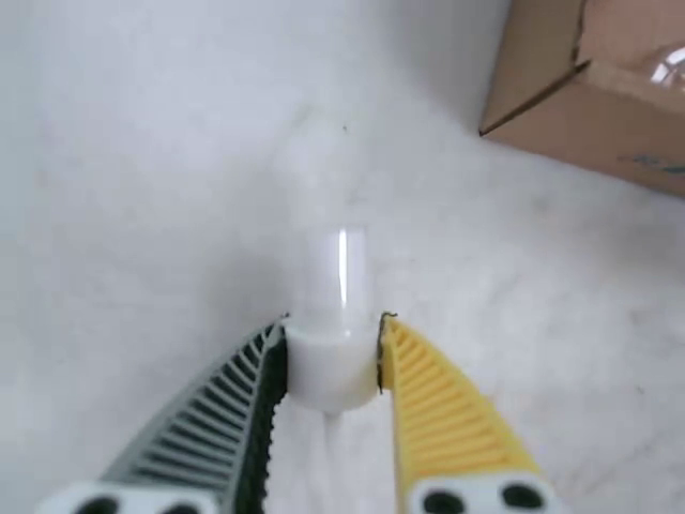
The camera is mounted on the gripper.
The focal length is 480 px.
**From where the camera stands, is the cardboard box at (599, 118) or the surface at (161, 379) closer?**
the cardboard box at (599, 118)

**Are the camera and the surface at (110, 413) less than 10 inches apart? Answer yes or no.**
yes

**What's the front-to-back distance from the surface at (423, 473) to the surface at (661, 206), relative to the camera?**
3.3 inches

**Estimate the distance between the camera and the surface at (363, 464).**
6.0 inches

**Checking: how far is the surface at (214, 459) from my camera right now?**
3.3 inches

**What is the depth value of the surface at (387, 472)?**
6.0 inches

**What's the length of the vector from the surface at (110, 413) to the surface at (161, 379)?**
0.7 inches

